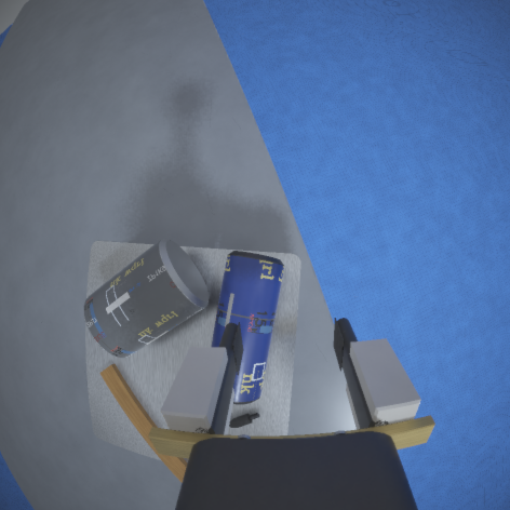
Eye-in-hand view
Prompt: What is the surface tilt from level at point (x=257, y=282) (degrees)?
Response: 19°

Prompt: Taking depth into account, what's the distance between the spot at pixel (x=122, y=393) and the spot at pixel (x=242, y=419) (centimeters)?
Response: 14.6 centimetres

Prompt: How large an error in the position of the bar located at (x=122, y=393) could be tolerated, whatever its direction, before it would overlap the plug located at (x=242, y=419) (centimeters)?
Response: 8.6 centimetres

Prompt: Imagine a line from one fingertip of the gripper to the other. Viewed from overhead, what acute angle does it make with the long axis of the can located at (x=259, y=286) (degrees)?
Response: 77°

